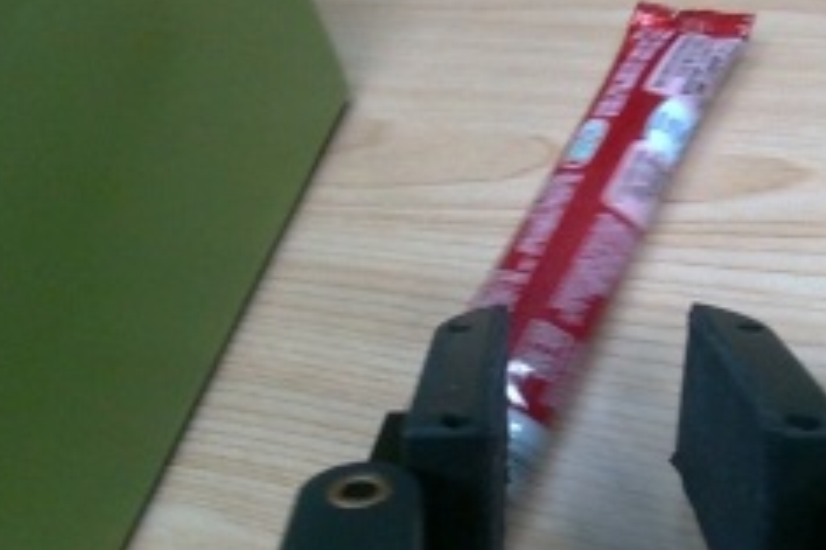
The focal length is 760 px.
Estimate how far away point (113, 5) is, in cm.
11.1
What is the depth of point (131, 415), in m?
0.12
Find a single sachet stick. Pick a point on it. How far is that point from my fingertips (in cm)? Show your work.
Where the fingertips would meet: pixel (579, 398), depth ≈ 11.2 cm
Single sachet stick: pixel (596, 218), depth ≈ 13.7 cm
Ahead = object depth - fingertip depth = 13.7 - 11.2 = 2.5 cm
Right of the fingertips ≈ 0.5 cm
Down from the fingertips ≈ -3.0 cm
Straight-line distance = sqrt(ahead^2 + right^2 + down^2) = sqrt(2.5^2 + 0.5^2 + (-3.0)^2) = 3.9 cm
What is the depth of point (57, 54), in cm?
10.3
